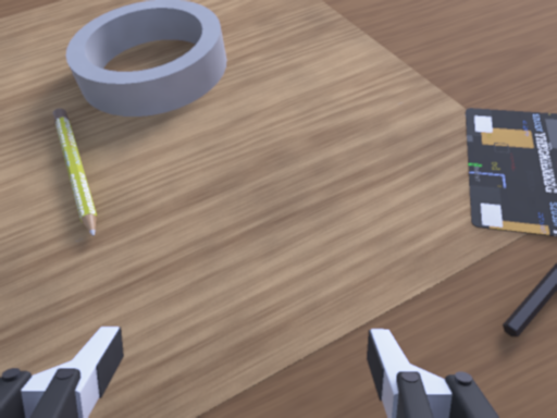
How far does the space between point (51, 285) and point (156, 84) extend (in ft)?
0.415

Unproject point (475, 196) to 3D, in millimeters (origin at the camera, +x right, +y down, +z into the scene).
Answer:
(95, -6, 225)

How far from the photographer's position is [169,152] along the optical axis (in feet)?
0.867

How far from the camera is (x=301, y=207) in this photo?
0.231 meters

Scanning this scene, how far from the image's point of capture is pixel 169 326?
0.196 m

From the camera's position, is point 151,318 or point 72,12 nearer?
point 151,318

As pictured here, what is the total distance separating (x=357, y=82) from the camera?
0.958ft

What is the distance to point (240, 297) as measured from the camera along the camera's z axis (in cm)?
20.1

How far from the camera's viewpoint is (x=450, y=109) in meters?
0.268

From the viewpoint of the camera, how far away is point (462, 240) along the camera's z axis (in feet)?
0.692

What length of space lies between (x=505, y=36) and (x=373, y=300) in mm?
222

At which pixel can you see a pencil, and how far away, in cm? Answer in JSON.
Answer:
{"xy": [75, 171], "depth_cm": 25.0}

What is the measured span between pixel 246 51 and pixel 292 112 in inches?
2.98

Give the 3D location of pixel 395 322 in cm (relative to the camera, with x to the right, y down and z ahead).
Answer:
(4.7, 4.6, 18.9)

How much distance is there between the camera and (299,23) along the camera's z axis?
13.49 inches

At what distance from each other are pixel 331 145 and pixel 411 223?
6.6 cm

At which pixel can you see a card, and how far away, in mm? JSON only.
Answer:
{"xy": [512, 170], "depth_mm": 234}

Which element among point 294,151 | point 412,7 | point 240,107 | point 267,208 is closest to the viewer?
point 267,208

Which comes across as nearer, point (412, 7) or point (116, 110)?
point (116, 110)
